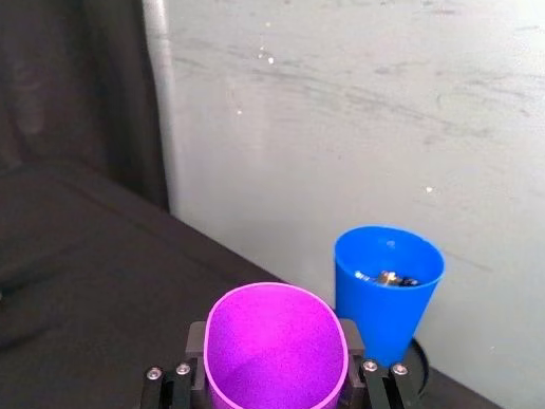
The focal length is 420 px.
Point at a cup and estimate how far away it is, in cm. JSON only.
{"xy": [387, 313], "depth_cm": 23.0}
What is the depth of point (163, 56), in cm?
96.4
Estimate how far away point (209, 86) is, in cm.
88.8
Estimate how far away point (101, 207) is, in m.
0.648
